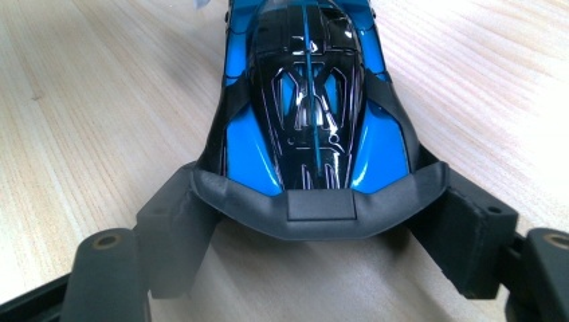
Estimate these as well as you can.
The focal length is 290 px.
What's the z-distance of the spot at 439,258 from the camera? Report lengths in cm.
7.5
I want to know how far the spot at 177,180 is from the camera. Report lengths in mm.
76
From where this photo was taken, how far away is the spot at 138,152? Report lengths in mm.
121
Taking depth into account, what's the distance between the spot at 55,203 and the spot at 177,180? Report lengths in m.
0.069
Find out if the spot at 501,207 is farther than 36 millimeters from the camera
Yes
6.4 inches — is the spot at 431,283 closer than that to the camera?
Yes
